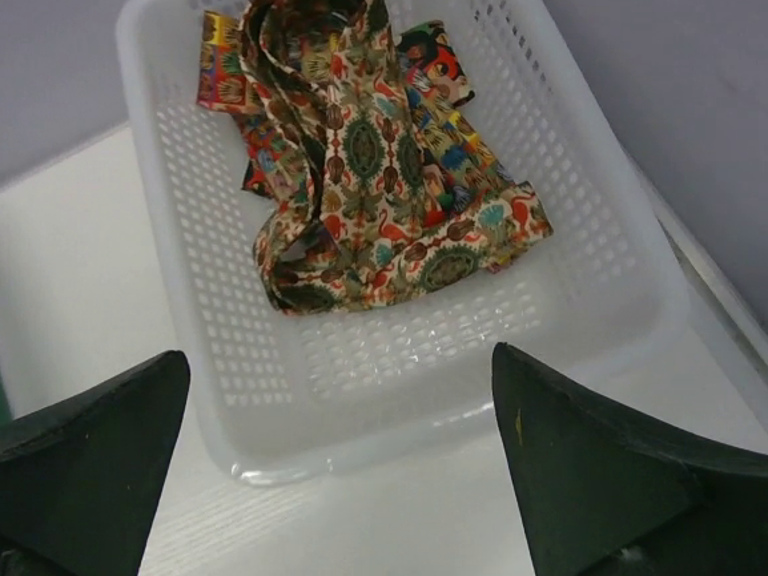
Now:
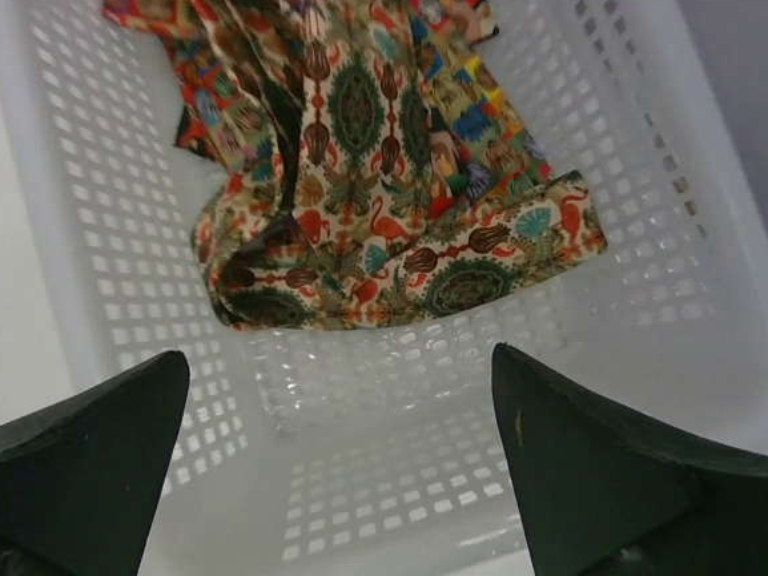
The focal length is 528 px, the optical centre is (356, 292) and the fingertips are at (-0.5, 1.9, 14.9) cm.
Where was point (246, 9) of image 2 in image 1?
[291, 92]
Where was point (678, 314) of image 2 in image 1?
[609, 275]
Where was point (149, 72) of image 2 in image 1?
[226, 140]
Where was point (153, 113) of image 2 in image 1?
[229, 168]
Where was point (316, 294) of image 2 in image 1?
[342, 286]
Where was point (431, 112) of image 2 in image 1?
[424, 151]
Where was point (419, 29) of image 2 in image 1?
[414, 97]
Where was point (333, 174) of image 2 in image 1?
[348, 190]
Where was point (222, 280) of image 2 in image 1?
[274, 273]
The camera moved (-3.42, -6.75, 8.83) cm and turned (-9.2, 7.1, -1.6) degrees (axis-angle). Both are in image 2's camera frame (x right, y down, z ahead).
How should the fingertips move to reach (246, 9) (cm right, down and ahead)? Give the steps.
Same point in image 1: (291, 92)
Lens distortion: small
Without the rotation = (291, 92) rotated by (9.2, -7.1, 1.6) degrees = (222, -22)
Disparity in y = -22 - 9 = -31 px
Pixels from centre = -22 - 292 = -314 px
Depth = (focal length × move down - pixels from centre × move ahead) / disparity = (528 × (-6.75) - (-314) × 8.83) / (-31) = (-3564 - (-2772.62)) / (-31) = -791.38 / (-31) = 25.5 cm
Right of the camera ≈ -5.4 cm
Down from the camera ≈ -13.8 cm
From the fingertips = (right, down, depth) - fingertips = (-5.4, -13.8, 25.5) - (-0.5, 1.9, 14.9) = (-4.9, -15.7, 10.6) cm
Between the fingers? no
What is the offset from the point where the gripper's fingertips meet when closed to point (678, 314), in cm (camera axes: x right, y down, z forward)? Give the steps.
Same point in image 1: (609, 275)
Lens distortion: small
Without the rotation = (609, 275) rotated by (9.2, -7.1, 1.6) degrees = (538, 198)
Disparity in x = 538 - 678 = -140 px
Pixels from centre = 538 - 356 = 182 px
Depth = (focal length × move right - pixels from centre × move ahead) / disparity = (528 × (-3.42) - 182 × 8.83) / (-140) = (-1805.76 - 1607.06) / (-140) = -3412.82 / (-140) = 24.4 cm
Right of the camera = (x - centre x) × depth / focal length = (678 - 356) × 24.4 / 528 = 14.9 cm
Down from the camera = (y - centre y) × depth / focal length = (314 - 292) × 24.4 / 528 = 1.0 cm
From the fingertips = (right, down, depth) - fingertips = (14.9, 1.0, 24.4) - (-0.5, 1.9, 14.9) = (15.4, -0.9, 9.5) cm
Between the fingers? no
